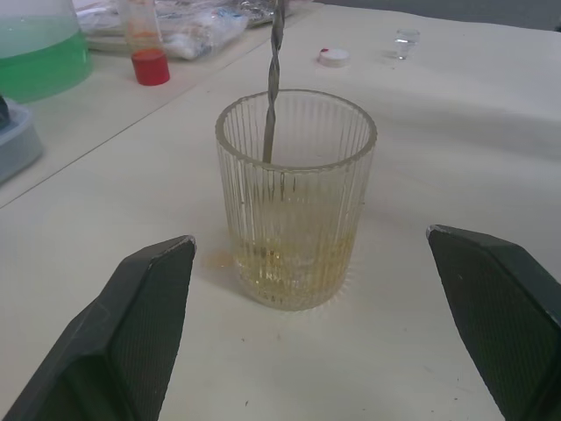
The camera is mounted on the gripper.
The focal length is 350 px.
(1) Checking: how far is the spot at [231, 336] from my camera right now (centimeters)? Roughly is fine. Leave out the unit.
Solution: 17
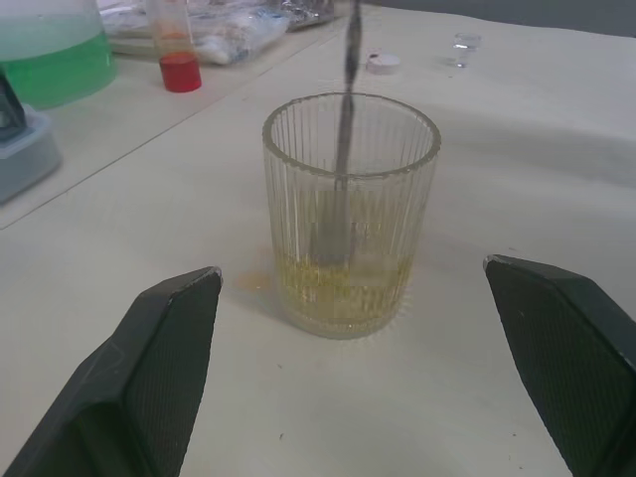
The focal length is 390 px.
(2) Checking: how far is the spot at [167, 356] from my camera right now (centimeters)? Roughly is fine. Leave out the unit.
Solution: 7
